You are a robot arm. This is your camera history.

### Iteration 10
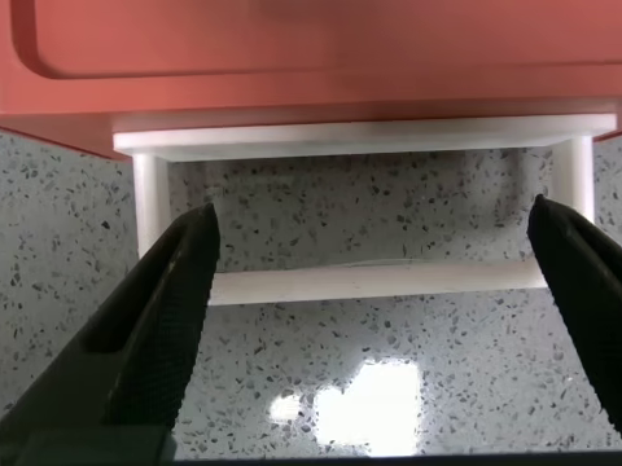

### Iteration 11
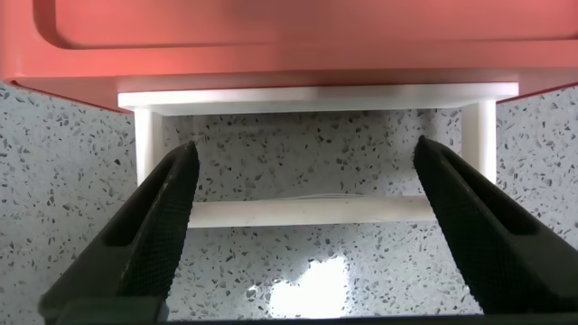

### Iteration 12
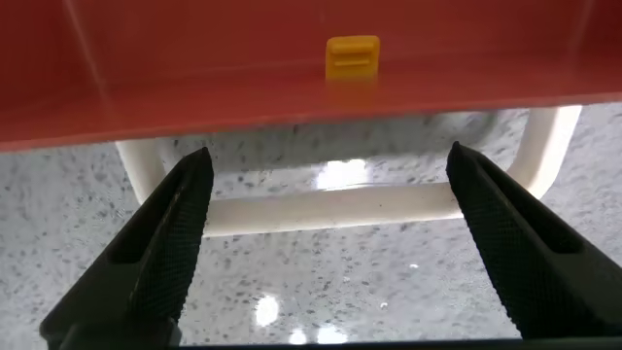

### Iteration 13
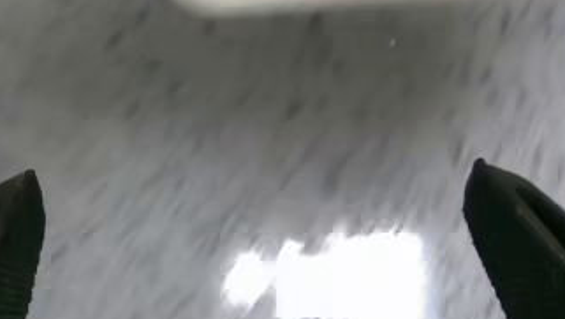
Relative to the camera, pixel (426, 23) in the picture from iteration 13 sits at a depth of 17.0cm.
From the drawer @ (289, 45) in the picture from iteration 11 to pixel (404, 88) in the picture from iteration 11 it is 4.6cm.
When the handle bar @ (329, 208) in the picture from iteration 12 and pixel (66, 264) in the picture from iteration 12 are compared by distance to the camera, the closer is the handle bar @ (329, 208) in the picture from iteration 12.
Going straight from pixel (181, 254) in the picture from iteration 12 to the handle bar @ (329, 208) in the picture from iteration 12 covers 5.6cm.
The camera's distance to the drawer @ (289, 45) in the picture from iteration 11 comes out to 8.7cm.
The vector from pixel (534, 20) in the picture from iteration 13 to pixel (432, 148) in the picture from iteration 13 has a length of 4.3cm.
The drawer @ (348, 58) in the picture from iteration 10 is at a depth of 10.1cm.
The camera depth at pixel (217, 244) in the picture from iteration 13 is 18.1cm.
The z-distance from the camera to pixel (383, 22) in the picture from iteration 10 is 10.2cm.
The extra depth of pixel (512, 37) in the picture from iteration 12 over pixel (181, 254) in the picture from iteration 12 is 3.6cm.
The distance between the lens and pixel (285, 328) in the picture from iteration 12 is 19.4cm.
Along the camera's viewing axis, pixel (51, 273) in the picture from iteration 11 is 16.2cm out.
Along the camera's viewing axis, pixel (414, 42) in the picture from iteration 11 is 8.6cm out.
